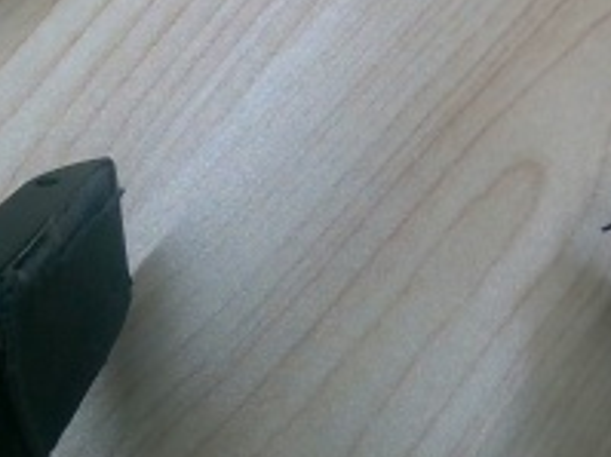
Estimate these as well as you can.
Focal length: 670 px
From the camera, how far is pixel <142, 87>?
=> About 11.9 cm
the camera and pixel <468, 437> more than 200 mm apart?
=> No
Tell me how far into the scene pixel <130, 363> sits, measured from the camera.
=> About 10.0 cm
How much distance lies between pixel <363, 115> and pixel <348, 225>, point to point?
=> About 2.1 cm
